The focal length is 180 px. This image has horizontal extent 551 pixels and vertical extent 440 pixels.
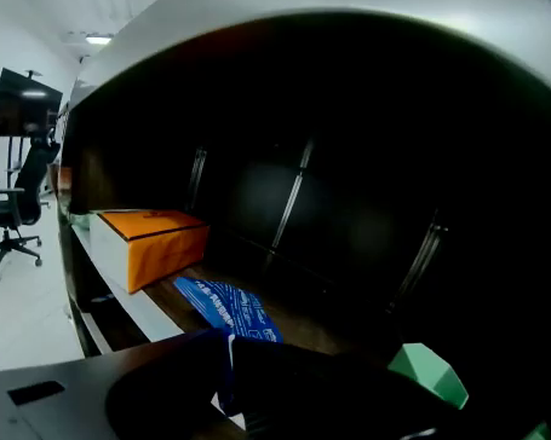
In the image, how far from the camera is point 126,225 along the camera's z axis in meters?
0.164

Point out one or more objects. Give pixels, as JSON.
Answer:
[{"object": "blue packet", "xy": [228, 304]}, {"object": "green packet", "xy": [426, 372]}]

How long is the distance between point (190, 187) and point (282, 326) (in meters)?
0.580

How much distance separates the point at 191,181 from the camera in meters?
0.620

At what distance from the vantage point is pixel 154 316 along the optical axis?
15.4cm

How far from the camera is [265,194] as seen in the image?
539 millimetres

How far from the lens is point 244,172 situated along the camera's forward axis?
1.847 ft

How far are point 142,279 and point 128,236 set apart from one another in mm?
57

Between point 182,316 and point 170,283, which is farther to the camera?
point 170,283

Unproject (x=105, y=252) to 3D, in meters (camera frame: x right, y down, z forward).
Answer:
(-0.193, 0.033, 0.151)

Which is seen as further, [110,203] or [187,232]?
[110,203]

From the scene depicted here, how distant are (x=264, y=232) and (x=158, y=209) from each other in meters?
0.356

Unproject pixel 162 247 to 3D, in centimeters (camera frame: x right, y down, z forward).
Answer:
(-13.5, 3.1, 19.1)

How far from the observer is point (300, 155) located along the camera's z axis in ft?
1.647

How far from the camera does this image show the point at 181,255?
233mm

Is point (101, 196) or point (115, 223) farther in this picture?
point (101, 196)

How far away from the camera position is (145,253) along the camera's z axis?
0.541ft

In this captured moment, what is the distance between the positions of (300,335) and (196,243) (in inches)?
8.11
